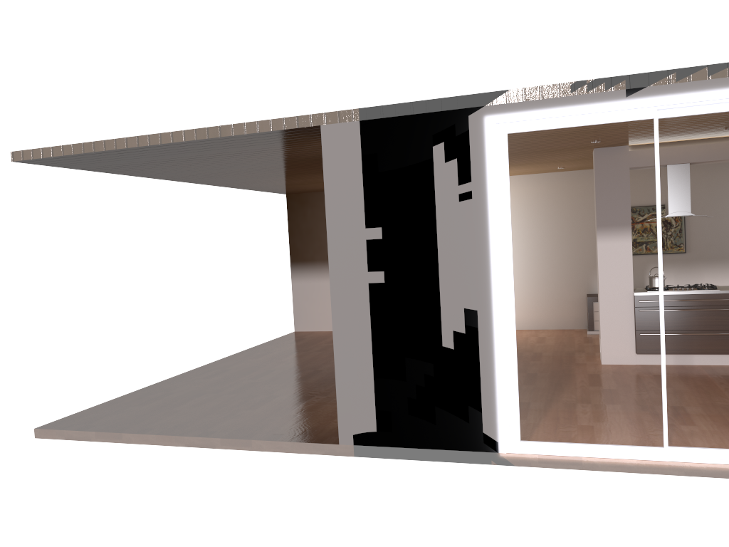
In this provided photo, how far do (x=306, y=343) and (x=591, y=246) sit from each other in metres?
5.13

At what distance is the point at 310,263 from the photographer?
1228 cm

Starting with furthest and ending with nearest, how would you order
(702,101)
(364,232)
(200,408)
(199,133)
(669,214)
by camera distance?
1. (669,214)
2. (200,408)
3. (199,133)
4. (364,232)
5. (702,101)

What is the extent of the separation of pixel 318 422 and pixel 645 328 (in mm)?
4254

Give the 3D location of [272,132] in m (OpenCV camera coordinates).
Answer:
(-0.80, -1.22, 5.48)

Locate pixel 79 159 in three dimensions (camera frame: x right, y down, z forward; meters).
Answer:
(-2.90, -1.15, 6.41)

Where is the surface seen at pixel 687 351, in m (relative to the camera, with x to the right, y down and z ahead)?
(3.87, 0.93, 7.57)

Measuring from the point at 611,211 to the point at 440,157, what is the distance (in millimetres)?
3764

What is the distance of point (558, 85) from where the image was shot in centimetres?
465

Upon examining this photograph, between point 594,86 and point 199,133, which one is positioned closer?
point 594,86

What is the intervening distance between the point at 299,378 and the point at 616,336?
4027 mm

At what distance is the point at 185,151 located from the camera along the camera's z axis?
6237mm

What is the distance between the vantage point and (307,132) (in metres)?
5.57

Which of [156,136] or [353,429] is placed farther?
[156,136]

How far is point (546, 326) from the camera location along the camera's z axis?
11.0 metres

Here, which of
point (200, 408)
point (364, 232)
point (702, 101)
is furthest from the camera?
point (200, 408)

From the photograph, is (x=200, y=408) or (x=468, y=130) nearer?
(x=468, y=130)

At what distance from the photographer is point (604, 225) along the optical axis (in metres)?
7.84

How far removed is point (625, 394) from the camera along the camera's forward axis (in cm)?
647

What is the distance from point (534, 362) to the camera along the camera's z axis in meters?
8.27

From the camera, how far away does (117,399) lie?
753 cm

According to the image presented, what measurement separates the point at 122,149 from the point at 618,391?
5.53 metres

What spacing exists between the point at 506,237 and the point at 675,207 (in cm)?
389
